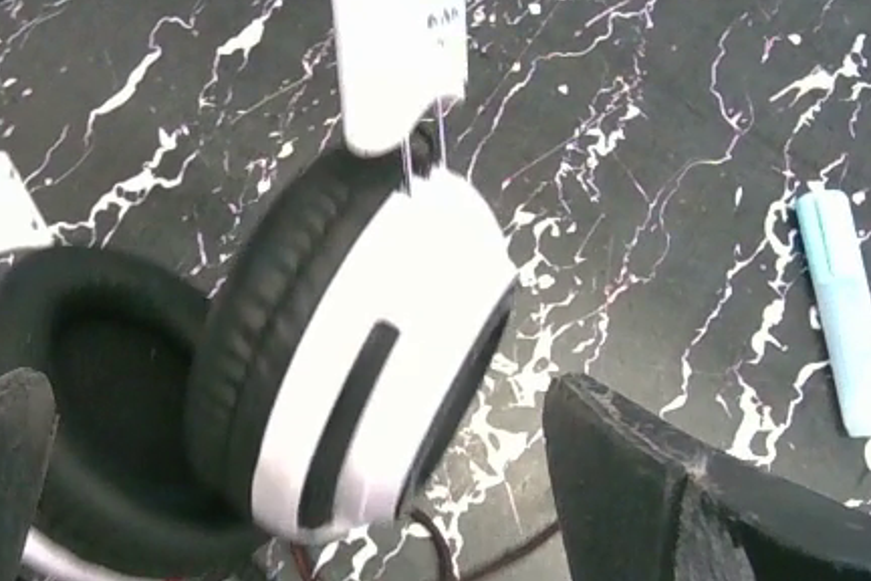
> In a Cartesian frame with y pointing up over the image, would subtracting the y of the white ear cup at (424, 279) from the y of the black-and-white headphones give a negative or positive number?
Negative.
> If this photo were flipped upside down, would the white ear cup appear above the black-and-white headphones?
No.
